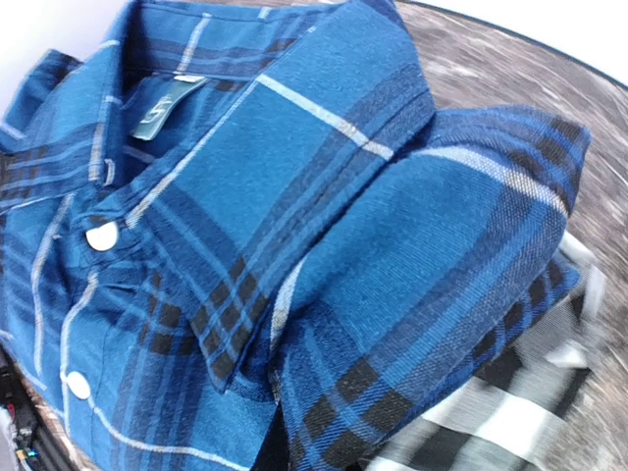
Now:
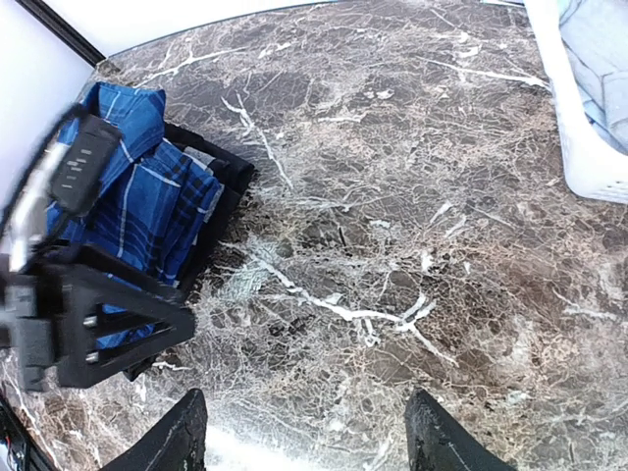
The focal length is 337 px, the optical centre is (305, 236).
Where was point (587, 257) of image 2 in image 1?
out of view
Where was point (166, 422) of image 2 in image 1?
on the gripper
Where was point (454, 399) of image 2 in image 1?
out of view
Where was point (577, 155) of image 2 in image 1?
out of view
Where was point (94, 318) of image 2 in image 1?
out of view
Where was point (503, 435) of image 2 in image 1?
out of view
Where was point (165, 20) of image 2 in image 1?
out of view
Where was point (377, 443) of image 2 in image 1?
out of view
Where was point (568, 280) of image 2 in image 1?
out of view
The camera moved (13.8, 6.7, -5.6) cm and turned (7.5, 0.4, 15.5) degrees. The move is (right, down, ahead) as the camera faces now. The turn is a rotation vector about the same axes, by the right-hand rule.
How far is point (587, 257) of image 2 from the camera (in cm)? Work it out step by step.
Match in image 1: out of view, so can't triangulate
Depth: about 19.0 cm
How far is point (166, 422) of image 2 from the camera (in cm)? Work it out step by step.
Match in image 1: it moves with the camera, so can't triangulate
Depth: about 7.1 cm
